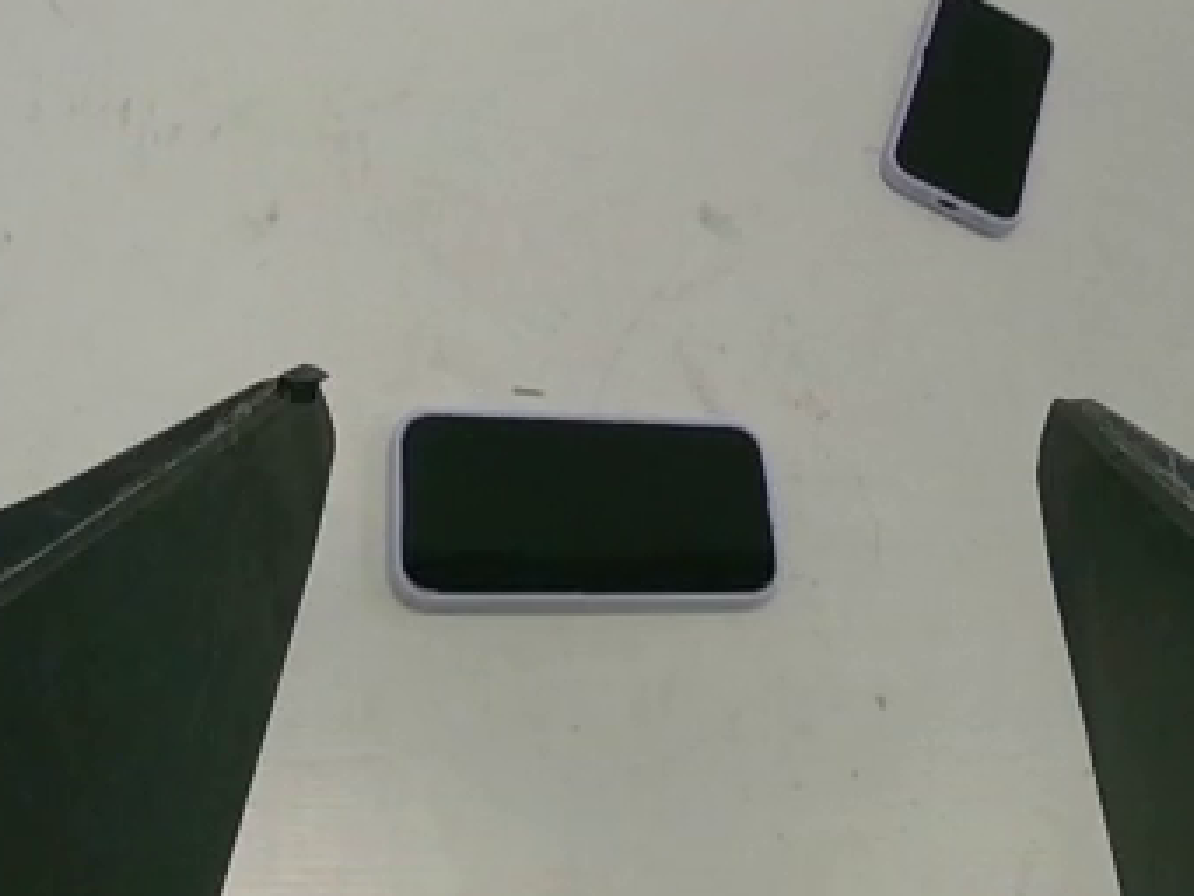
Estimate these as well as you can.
Q: Can I get the width of the phone located at (968, 110)?
A: 7.1 cm
B: 12.8 cm
C: 22.8 cm
D: 40.7 cm
A: A
Q: Give me the depth of the phone located at (968, 110).
A: 120.1 cm
B: 70.5 cm
A: B
